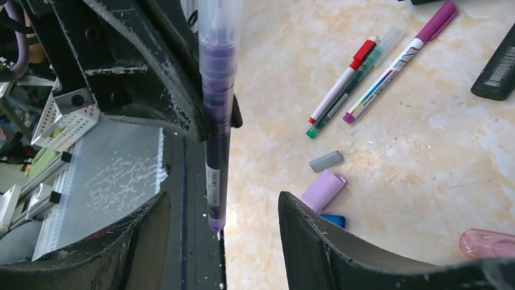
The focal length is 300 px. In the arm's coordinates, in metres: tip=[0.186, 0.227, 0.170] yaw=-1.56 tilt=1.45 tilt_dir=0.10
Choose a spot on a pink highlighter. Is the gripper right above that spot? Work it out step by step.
Pink highlighter: at (482, 243)
Spot straight below the gripper: (343, 257)
Error right in the picture ≈ 0.096 m
Error up in the picture ≈ -0.007 m (measured parallel to the ground, though from here the point appears above the landing spot)
Picture right, in the arm's axes = (cos(yaw), sin(yaw)) = (cos(-1.56), sin(-1.56)) = (0.011, -1.000)
Picture up, in the arm's axes = (-sin(yaw), cos(yaw)) = (1.000, 0.011)
Move = error right · picture right + error up · picture up = 0.096 · (0.011, -1.000) + (-0.007) · (1.000, 0.011) = (-0.006, -0.096) m
Target = tip + move = (0.186, 0.227) + (-0.006, -0.096) = (0.180, 0.131) m
Length of the move = √((-0.006)² + (-0.096)²) = 0.096 m
Lined up (within 0.02 m)? 0.096 ≥ 0.02, so no
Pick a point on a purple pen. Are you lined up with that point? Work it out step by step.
Purple pen: at (447, 12)
Spot straight below the gripper: (343, 257)
Error right in the picture ≈ 0.144 m
Error up in the picture ≈ 0.195 m
Picture right, in the arm's axes = (cos(yaw), sin(yaw)) = (cos(-1.56), sin(-1.56)) = (0.011, -1.000)
Picture up, in the arm's axes = (-sin(yaw), cos(yaw)) = (1.000, 0.011)
Move = error right · picture right + error up · picture up = 0.144 · (0.011, -1.000) + 0.195 · (1.000, 0.011) = (0.197, -0.142) m
Target = tip + move = (0.186, 0.227) + (0.197, -0.142) = (0.383, 0.085) m
Length of the move = √(0.197² + (-0.142)²) = 0.243 m
Lined up (within 0.02 m)? 0.243 ≥ 0.02, so no
